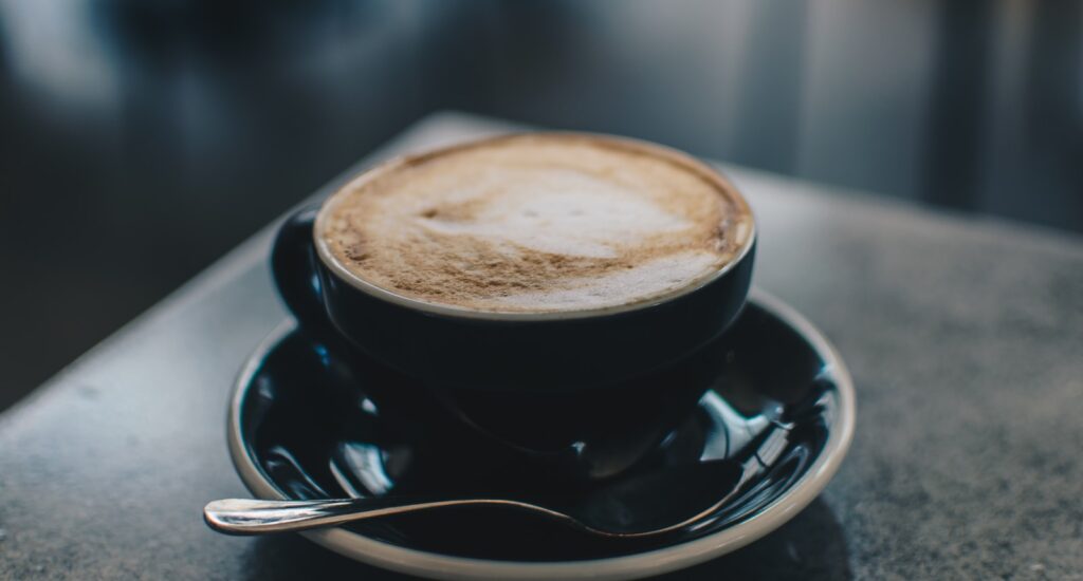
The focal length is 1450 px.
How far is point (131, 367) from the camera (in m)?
0.418
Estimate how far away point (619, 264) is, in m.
0.341
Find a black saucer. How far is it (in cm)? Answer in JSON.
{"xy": [515, 544], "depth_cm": 32.1}
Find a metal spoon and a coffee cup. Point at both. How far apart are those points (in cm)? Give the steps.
Metal spoon: at (585, 516), depth ≈ 33.5 cm
Coffee cup: at (506, 224), depth ≈ 36.5 cm
Gap in the image plane ≈ 7.1 cm
Depth gap = 36.5 − 33.5 = 3.0 cm
Distance = √(gap in the image plane² + depth gap²) = √(7.1² + 3.0²) = 7.7 cm
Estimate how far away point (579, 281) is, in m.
0.334
